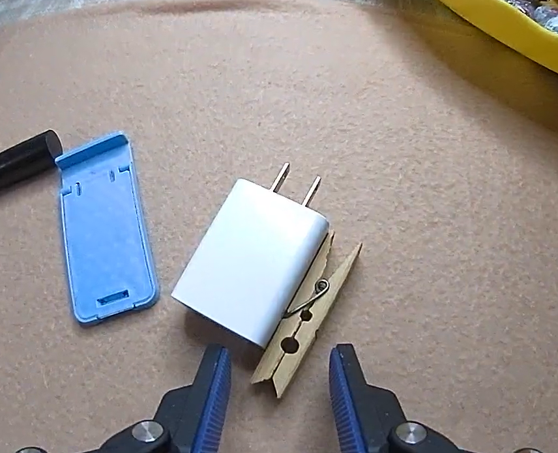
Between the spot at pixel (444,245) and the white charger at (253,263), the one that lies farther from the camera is the spot at pixel (444,245).
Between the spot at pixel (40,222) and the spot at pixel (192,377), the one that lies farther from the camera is the spot at pixel (40,222).
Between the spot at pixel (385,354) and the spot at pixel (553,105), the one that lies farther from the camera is the spot at pixel (553,105).
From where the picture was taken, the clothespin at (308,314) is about 13.3 cm away.
